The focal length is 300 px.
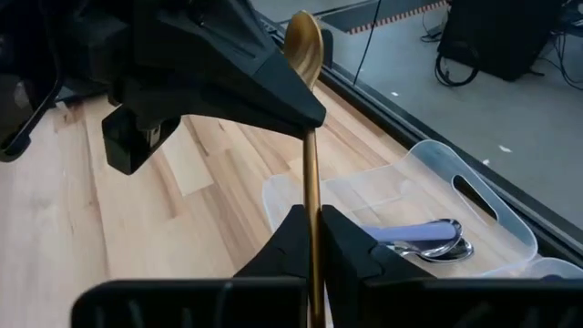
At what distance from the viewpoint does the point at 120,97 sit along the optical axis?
0.440 feet

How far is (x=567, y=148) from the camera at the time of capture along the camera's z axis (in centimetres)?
152.8

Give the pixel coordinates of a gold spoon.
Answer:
[310, 164]

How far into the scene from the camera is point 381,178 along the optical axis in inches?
14.72

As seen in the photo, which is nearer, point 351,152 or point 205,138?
point 351,152

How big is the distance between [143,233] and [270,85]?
0.279 meters

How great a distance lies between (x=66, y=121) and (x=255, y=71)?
1.632 feet

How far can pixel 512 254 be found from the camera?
0.297m

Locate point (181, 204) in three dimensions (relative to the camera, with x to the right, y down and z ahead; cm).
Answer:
(-12.9, 4.6, 35.2)

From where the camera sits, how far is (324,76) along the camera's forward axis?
20.46 inches

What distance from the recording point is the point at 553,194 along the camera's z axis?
52.60 inches

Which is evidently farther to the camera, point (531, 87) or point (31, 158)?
point (531, 87)

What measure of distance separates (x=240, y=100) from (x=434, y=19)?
10.417ft

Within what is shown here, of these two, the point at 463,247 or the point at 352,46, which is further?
the point at 352,46

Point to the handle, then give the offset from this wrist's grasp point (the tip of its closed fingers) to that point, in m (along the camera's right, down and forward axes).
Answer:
(311, 205), offset (-0.003, -0.005, -0.006)

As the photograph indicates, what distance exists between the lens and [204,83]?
12.4cm

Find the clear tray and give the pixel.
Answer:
[474, 205]

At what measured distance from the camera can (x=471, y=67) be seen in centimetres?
201.3

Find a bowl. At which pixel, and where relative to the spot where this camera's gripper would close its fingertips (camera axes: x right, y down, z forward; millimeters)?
[303,38], offset (-3, -85, 44)

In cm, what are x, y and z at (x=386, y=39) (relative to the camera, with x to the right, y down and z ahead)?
(80.3, -104.5, 243.5)

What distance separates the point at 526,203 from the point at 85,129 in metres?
0.601
